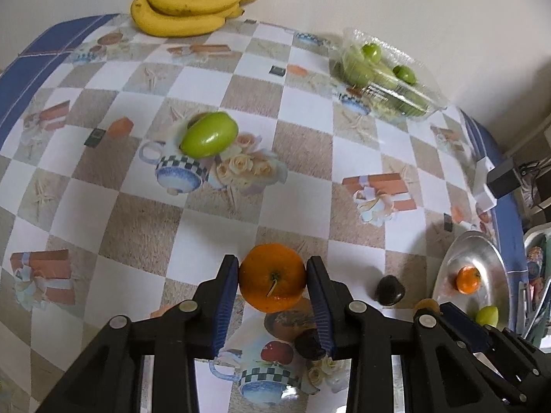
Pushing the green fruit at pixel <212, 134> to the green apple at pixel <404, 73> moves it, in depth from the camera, farther
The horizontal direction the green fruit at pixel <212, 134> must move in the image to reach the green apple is right.
